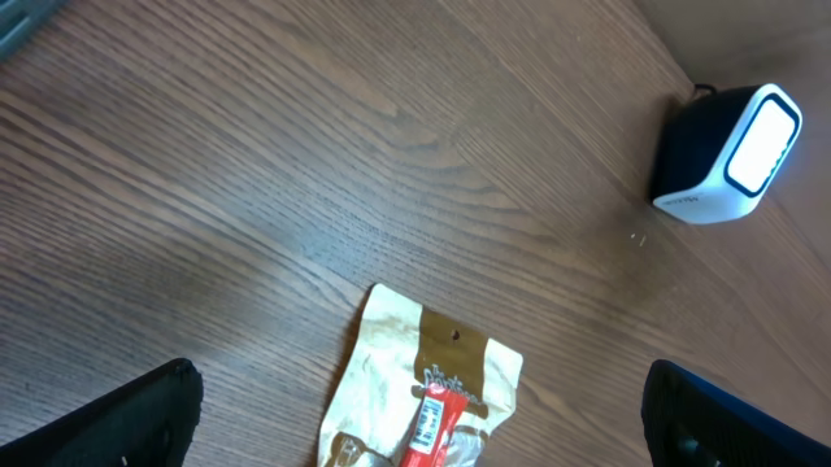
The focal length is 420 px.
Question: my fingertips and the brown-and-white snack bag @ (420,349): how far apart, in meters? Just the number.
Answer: 0.201

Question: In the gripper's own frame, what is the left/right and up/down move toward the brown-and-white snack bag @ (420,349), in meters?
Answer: 0.002 right, then 0.127 down

